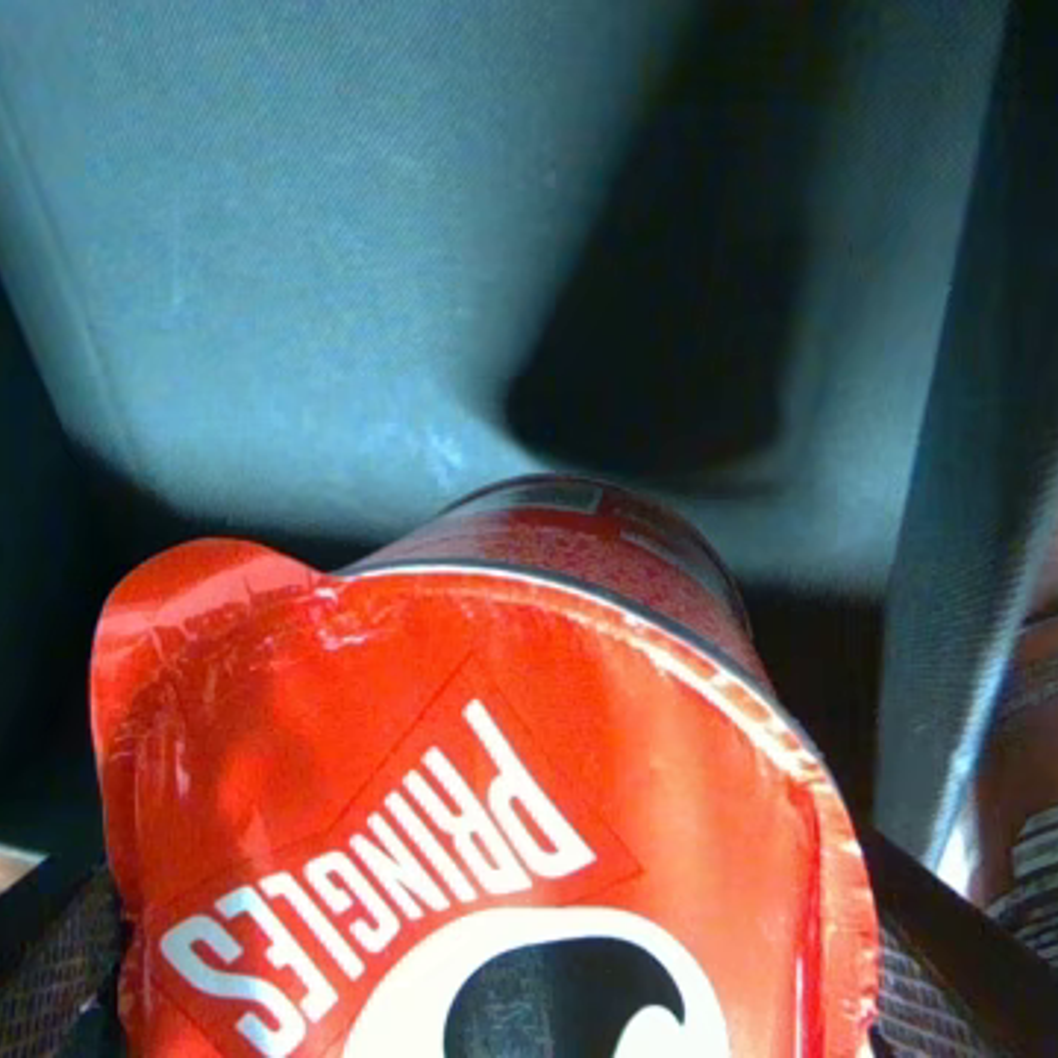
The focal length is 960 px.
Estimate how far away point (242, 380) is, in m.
0.210
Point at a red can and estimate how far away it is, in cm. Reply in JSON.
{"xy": [483, 841], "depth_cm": 7.5}
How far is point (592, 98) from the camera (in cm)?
15.0
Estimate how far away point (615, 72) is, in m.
0.147
